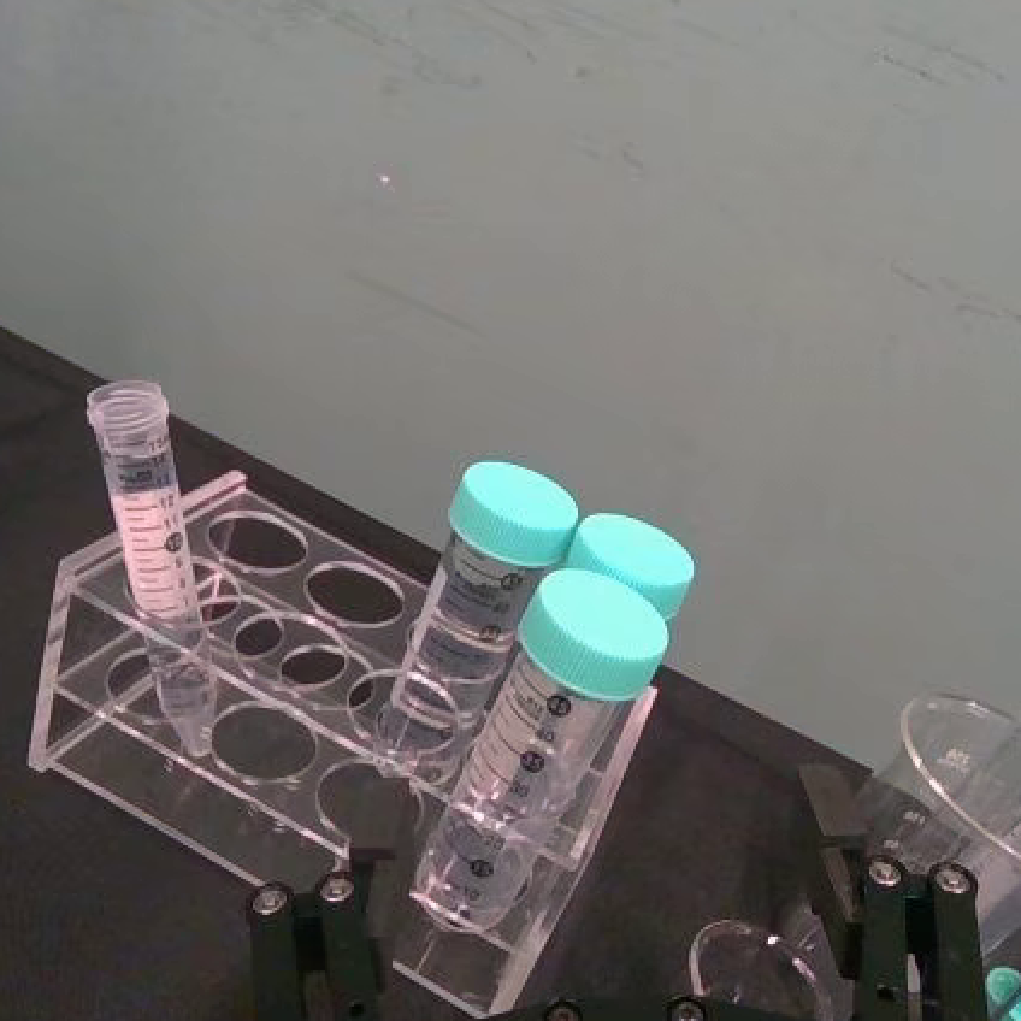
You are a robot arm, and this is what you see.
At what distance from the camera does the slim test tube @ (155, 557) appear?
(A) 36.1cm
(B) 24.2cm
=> B
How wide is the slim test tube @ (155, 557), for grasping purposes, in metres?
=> 0.016m
